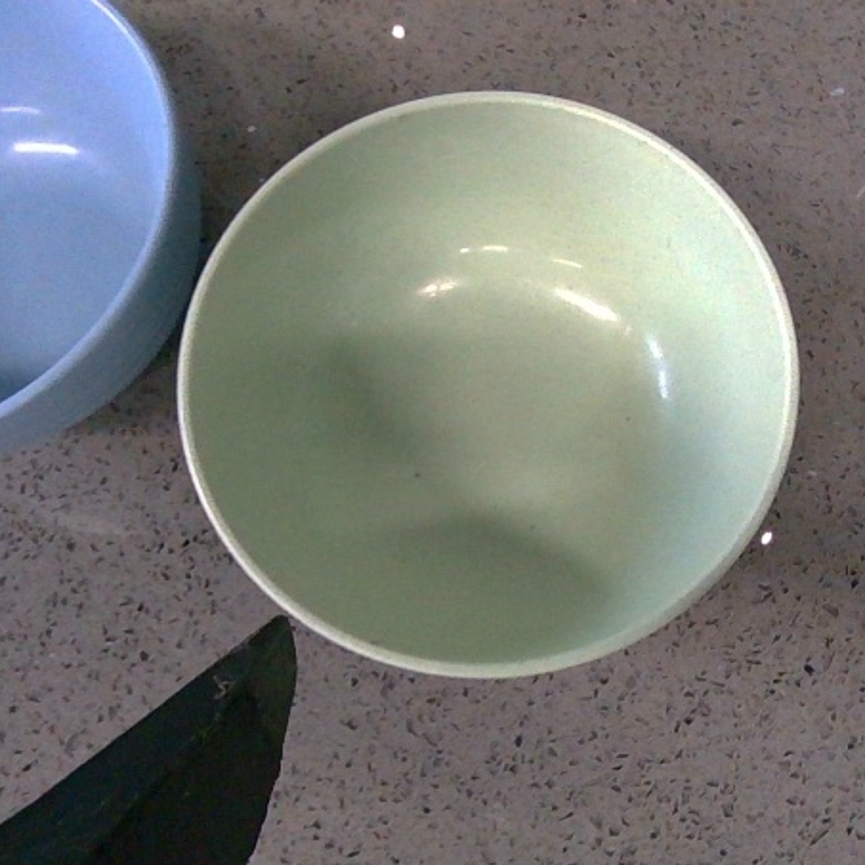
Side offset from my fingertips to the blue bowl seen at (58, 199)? left by 15.2 centimeters
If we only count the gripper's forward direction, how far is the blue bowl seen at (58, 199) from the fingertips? 16.3 centimeters
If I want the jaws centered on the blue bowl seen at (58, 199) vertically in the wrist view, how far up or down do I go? up by 2.6 centimeters
